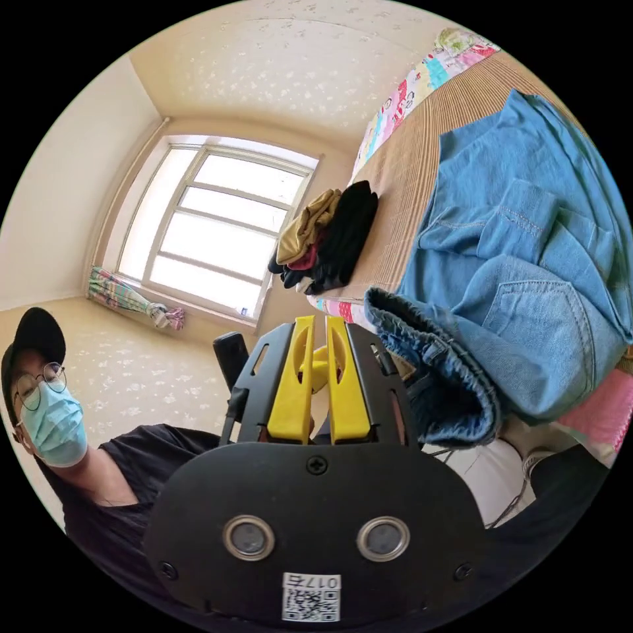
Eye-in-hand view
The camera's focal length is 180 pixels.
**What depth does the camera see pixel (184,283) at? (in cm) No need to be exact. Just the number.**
172

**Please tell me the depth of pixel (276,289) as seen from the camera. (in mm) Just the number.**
1666

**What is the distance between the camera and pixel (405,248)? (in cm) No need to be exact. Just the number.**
34

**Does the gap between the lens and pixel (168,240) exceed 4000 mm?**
no

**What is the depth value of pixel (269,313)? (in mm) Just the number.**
1721

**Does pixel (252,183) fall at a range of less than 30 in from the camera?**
no

